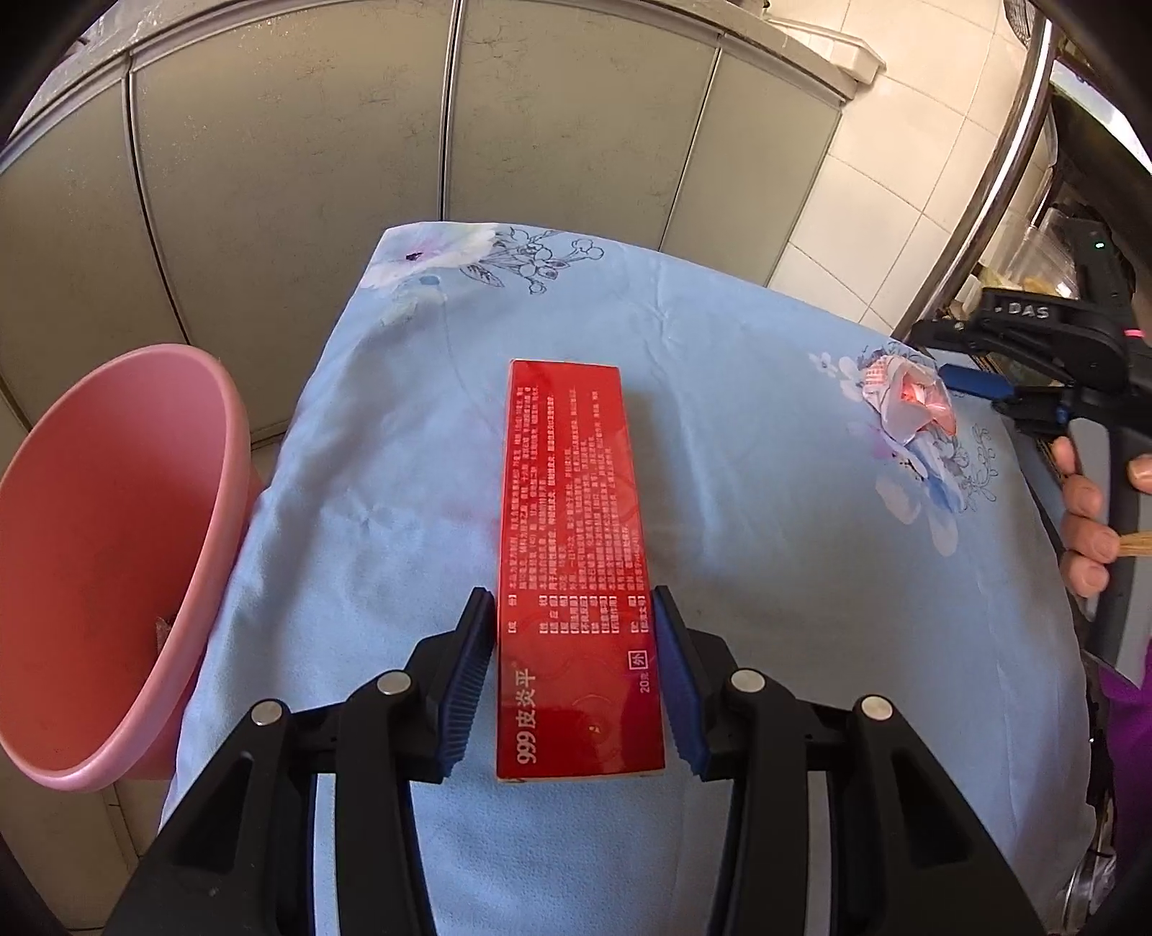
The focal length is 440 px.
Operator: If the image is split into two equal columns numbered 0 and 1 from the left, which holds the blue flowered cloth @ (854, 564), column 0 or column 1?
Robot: column 1
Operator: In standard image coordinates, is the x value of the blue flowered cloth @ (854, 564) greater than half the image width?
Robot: yes
